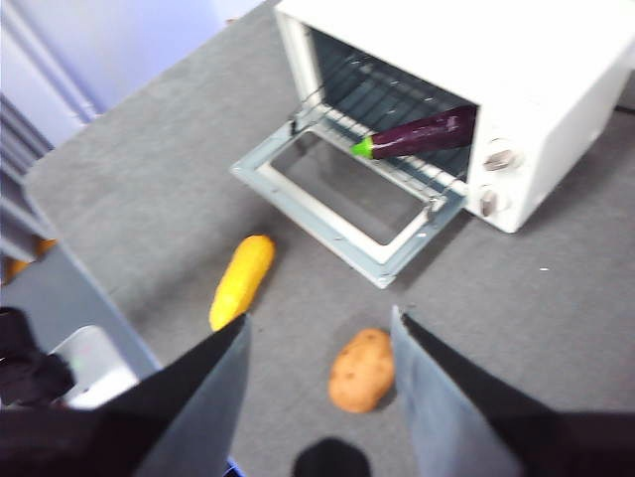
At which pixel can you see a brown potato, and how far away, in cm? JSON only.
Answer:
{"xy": [361, 369], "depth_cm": 45.7}

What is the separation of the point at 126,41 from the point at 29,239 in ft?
2.565

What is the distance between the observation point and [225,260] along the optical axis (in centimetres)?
61.5

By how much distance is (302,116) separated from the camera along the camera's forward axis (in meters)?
0.685

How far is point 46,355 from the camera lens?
0.526 meters

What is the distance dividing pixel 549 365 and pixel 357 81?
1.563ft

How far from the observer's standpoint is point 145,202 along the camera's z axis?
690 millimetres

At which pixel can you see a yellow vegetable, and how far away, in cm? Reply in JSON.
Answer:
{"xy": [243, 279], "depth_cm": 55.3}

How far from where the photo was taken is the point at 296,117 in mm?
669

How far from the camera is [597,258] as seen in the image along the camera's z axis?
1.746 ft

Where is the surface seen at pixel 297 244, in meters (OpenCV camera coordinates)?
(-0.039, 0.011, 0.611)

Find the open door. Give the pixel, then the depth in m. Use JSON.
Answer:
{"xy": [346, 212], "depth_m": 0.625}

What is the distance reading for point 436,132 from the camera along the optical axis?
0.520 metres

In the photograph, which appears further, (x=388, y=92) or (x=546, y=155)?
(x=388, y=92)

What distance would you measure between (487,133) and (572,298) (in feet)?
0.725

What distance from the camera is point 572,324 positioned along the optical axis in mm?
498

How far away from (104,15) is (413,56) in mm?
1185

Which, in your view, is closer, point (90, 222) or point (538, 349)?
point (538, 349)

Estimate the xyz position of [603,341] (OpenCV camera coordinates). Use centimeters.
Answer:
(30.0, 11.2, 48.4)

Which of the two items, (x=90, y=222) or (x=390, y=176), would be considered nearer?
(x=390, y=176)
